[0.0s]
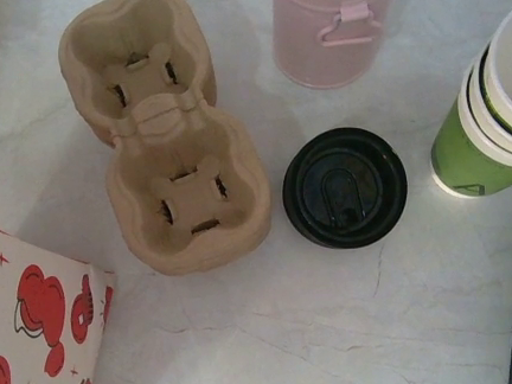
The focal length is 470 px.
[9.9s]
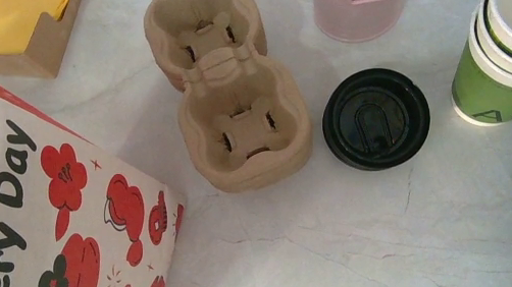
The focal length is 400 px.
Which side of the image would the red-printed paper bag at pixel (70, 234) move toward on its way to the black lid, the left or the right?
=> Right
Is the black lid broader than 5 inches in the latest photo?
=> No
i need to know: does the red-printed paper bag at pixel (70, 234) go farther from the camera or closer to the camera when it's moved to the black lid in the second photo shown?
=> Farther
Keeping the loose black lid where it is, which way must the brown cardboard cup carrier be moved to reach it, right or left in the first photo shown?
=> Right
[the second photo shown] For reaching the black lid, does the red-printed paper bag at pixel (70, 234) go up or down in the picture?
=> Up
